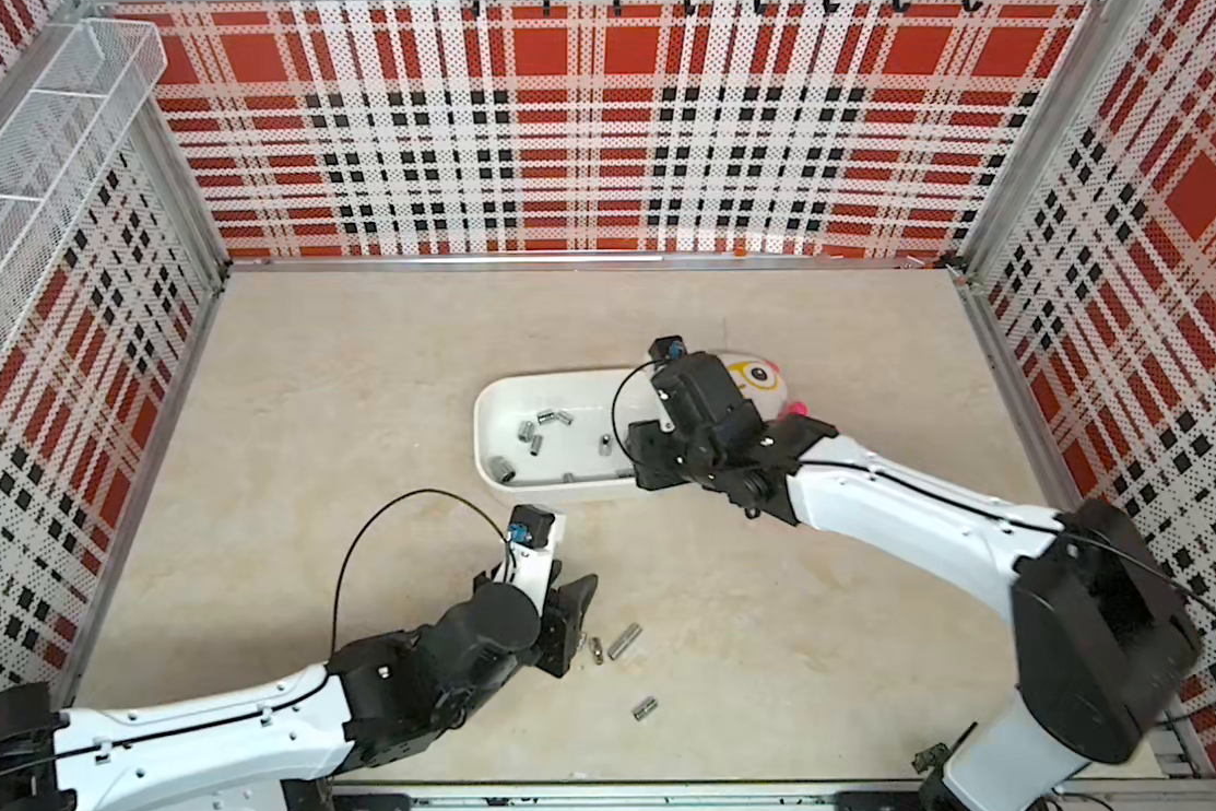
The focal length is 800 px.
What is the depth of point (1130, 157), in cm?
94.1
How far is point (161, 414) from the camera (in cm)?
112.0
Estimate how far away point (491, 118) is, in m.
1.096
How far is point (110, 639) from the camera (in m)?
0.883
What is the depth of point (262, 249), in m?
1.272
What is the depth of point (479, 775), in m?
0.788
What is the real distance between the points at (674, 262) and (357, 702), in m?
0.901
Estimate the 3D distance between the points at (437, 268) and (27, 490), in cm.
64.1
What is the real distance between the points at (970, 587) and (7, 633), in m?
0.884
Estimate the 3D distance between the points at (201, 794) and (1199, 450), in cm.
97.5
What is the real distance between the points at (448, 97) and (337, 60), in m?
0.148
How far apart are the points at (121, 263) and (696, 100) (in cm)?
78.6
